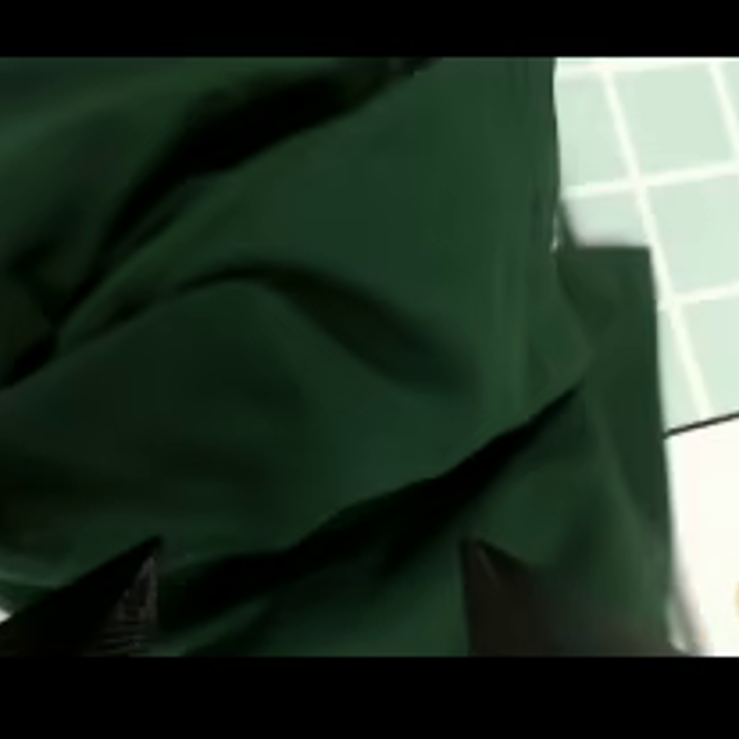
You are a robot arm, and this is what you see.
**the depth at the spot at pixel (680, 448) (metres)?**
0.348 m.

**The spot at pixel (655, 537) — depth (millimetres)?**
337 mm.

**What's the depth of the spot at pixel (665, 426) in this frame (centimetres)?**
34.8 cm.

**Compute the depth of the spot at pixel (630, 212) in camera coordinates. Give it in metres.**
0.362 m.

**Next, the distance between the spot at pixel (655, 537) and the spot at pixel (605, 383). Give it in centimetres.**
6.5 cm.

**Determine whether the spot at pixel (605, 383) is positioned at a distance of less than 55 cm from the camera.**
Yes.

